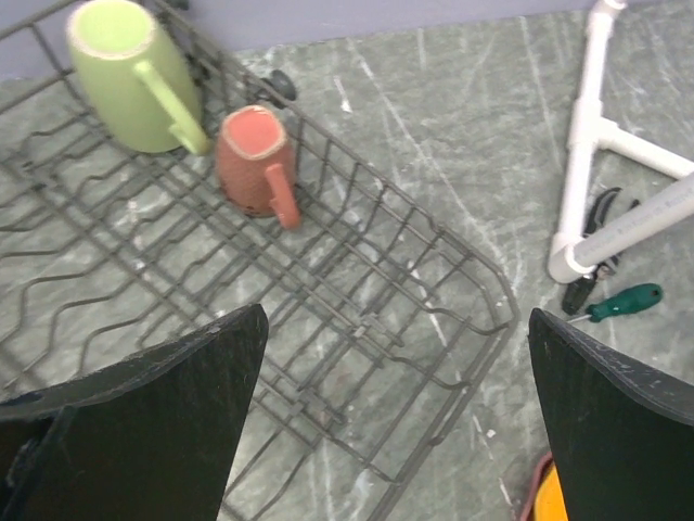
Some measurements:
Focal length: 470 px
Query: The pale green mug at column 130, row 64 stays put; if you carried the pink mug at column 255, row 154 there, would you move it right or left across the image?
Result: left
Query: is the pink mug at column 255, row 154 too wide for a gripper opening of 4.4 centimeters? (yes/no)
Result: yes
